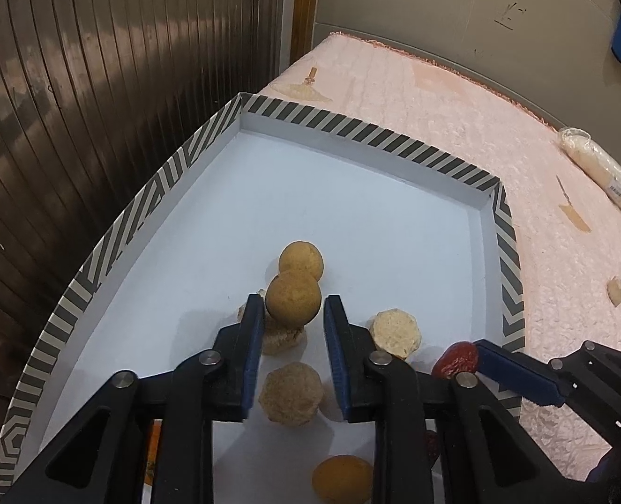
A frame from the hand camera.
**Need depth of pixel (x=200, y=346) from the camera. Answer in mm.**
132 mm

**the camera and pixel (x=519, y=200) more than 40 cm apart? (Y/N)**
N

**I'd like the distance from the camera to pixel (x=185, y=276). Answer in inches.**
5.9 in

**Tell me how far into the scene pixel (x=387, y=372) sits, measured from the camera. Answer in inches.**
2.9 in

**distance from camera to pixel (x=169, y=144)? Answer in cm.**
36.7 cm

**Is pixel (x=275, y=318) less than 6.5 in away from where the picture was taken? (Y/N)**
Y

